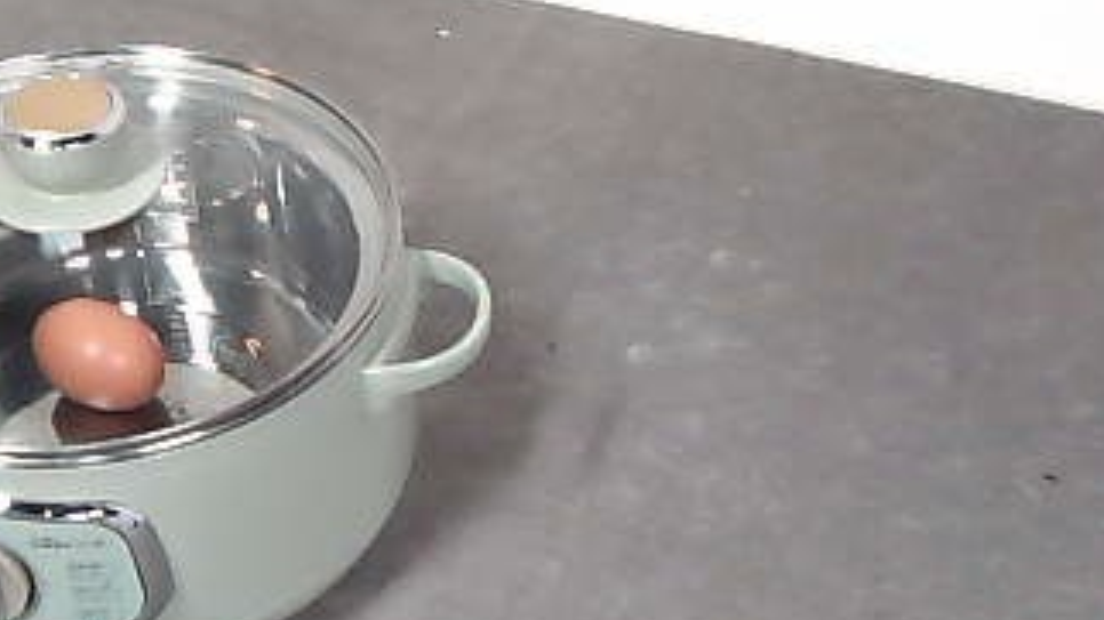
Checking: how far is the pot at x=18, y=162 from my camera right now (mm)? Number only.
539
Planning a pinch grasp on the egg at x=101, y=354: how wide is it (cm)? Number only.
5.1
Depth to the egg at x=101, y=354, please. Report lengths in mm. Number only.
611
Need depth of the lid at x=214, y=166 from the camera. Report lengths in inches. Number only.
24.9
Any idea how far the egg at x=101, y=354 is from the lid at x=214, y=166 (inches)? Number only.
3.6
